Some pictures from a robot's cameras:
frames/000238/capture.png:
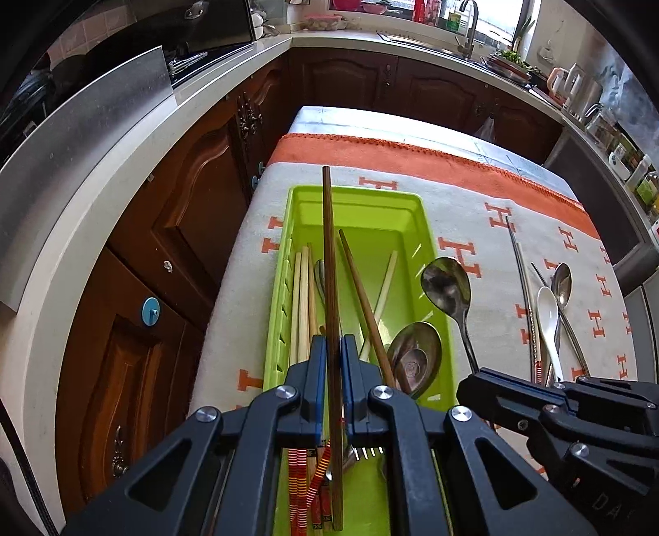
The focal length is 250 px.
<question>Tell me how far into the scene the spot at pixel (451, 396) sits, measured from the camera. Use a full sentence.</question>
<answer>From where the picture was taken, the spot at pixel (451, 396) is about 130 mm away.</answer>
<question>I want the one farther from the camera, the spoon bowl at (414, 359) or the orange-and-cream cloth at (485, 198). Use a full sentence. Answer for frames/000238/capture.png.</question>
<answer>Between the spoon bowl at (414, 359) and the orange-and-cream cloth at (485, 198), the greater distance from the camera belongs to the orange-and-cream cloth.</answer>
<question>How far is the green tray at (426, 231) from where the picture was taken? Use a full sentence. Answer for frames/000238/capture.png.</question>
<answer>Seen from the camera, the green tray at (426, 231) lies at a depth of 195 mm.</answer>
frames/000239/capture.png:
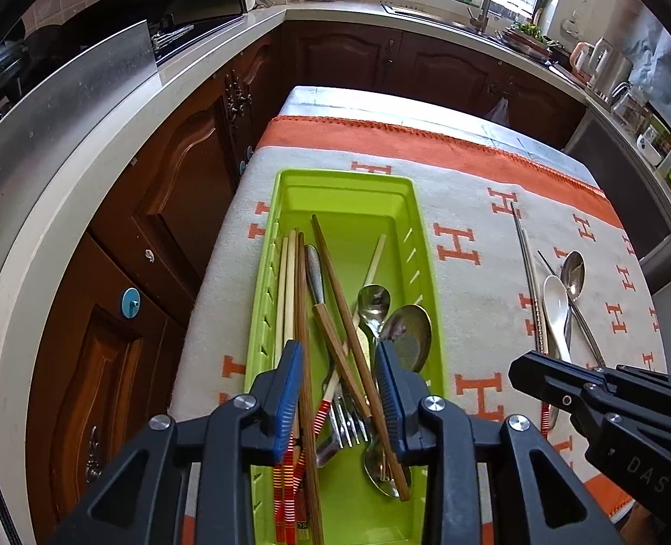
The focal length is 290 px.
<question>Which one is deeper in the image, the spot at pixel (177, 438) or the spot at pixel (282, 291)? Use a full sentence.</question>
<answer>Of the spot at pixel (282, 291) and the spot at pixel (177, 438), the more remote from the camera is the spot at pixel (282, 291).</answer>
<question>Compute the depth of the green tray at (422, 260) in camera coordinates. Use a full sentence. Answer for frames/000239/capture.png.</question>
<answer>Along the camera's viewing axis, the green tray at (422, 260) is 201 mm out.</answer>
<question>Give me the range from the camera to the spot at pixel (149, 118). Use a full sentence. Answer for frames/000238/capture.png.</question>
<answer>The camera sees the spot at pixel (149, 118) at a depth of 203 mm.</answer>
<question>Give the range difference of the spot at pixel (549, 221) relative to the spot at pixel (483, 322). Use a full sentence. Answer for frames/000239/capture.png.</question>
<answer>Taking the spot at pixel (483, 322) as the reference, the spot at pixel (549, 221) is farther away by 79 mm.</answer>
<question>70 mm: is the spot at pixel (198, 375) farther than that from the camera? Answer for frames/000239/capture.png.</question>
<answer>Yes</answer>
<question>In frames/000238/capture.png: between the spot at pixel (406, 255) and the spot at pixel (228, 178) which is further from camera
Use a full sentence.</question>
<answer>Ranking the spot at pixel (406, 255) and the spot at pixel (228, 178) by depth, the farther comes out as the spot at pixel (228, 178).</answer>
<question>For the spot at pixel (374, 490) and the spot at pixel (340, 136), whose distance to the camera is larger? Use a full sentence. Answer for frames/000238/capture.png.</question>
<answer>Between the spot at pixel (340, 136) and the spot at pixel (374, 490), the one that lies farther from the camera is the spot at pixel (340, 136).</answer>
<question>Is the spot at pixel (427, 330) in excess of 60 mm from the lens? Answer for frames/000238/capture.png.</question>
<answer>Yes</answer>
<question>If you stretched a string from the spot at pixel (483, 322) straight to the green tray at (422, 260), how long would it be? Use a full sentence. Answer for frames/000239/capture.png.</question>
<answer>Taking depth into account, the spot at pixel (483, 322) and the green tray at (422, 260) are 85 mm apart.</answer>
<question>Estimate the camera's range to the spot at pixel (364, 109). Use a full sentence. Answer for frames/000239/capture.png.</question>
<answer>Looking through the camera, the spot at pixel (364, 109) is about 387 mm away.</answer>
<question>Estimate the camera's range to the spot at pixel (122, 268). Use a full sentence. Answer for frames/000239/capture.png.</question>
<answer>The camera's distance to the spot at pixel (122, 268) comes out to 252 mm.</answer>
